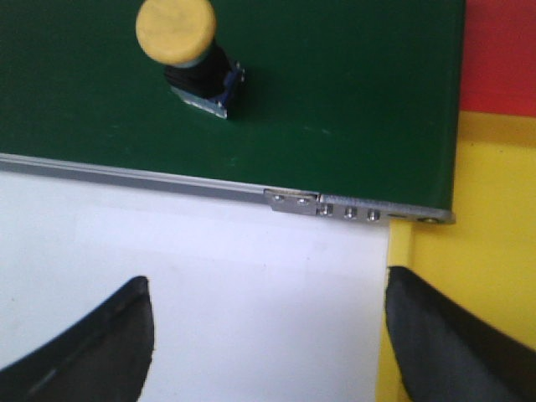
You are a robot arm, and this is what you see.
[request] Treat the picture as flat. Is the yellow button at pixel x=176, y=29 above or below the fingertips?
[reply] In the picture, the yellow button at pixel x=176, y=29 is above the fingertips.
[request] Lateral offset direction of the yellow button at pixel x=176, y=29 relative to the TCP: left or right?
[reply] It's left for the yellow button at pixel x=176, y=29.
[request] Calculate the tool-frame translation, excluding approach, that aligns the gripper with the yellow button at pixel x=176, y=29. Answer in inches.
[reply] You'd move 1.8 inches left and 2.9 inches up.
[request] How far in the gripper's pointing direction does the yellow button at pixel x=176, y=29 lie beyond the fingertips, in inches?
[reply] Approximately 4.1 inches.
